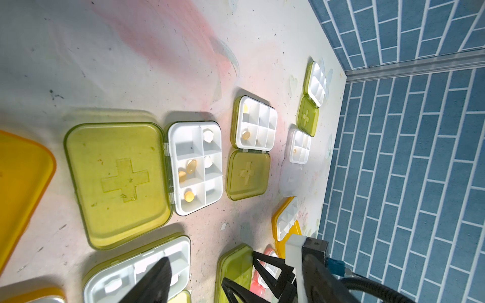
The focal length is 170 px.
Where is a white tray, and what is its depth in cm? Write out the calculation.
Pixel: (189, 147)
Opposite edges: (194, 122), (197, 209)
Span in pixels = sqrt((197 - 194)^2 + (209 - 122)^2) = 87 px
True span: about 9.3 cm
Distance = focal length * true span / span in pixels = 170 * 9.3 / 87 = 18.2 cm
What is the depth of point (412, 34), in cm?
43.0
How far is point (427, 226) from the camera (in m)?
0.522
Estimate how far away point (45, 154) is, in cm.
11.2
